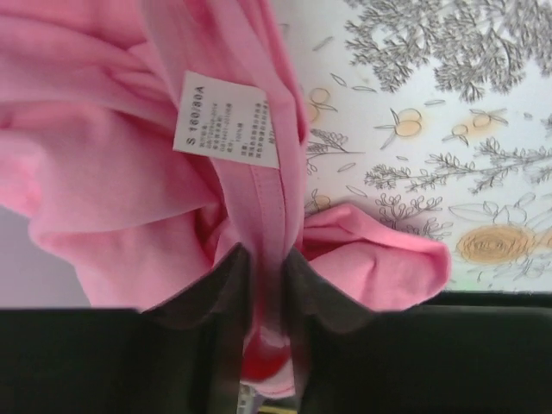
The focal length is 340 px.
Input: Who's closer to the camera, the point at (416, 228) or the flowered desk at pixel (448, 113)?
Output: The flowered desk at pixel (448, 113).
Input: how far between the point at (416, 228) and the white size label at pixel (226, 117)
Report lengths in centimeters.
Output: 14.1 cm.
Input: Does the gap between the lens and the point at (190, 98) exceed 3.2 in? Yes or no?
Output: Yes.
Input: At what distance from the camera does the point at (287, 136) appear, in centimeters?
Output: 12.7 cm.
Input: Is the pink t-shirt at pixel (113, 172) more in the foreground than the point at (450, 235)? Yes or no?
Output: Yes.
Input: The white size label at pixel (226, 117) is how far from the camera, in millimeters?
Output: 124 mm.
